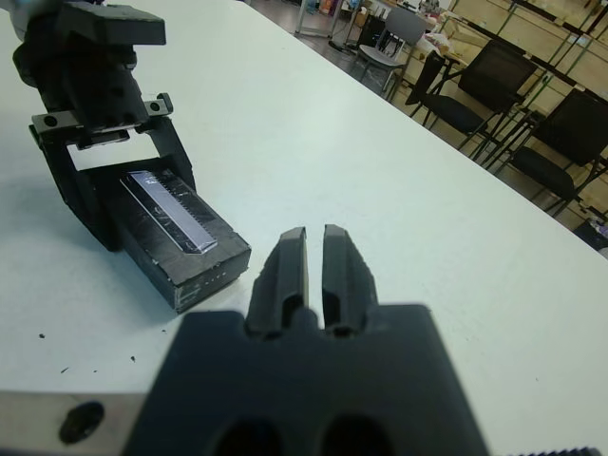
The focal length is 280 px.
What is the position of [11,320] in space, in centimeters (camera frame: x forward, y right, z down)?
(14.3, -15.9, 4.0)

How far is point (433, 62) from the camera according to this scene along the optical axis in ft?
6.524

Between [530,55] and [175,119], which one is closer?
[175,119]

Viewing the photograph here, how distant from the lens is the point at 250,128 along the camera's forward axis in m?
0.356

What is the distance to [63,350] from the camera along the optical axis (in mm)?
143

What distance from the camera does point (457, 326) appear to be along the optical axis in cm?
25.5

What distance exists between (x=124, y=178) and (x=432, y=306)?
0.888 feet

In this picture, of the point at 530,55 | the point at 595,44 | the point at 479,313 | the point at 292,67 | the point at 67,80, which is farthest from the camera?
the point at 530,55

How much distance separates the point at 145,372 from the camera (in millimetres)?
150

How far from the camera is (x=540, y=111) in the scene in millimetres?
1991

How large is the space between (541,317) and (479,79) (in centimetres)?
247.6

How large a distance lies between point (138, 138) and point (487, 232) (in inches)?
17.34

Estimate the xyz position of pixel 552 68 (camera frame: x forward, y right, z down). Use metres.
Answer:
(1.944, 1.696, -1.244)

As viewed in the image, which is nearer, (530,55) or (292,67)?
(292,67)

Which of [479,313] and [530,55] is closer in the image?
[479,313]

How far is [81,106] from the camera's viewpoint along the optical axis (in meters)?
0.166

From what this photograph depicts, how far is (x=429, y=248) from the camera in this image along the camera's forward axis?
1.050ft

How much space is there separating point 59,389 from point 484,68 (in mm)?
2801

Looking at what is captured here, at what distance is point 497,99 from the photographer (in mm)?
2074

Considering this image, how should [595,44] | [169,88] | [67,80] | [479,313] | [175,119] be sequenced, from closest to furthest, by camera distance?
[67,80]
[479,313]
[175,119]
[169,88]
[595,44]

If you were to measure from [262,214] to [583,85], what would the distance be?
8.674 feet

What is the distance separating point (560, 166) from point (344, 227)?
2.500 m

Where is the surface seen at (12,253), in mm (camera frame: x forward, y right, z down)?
(164, -181, 6)
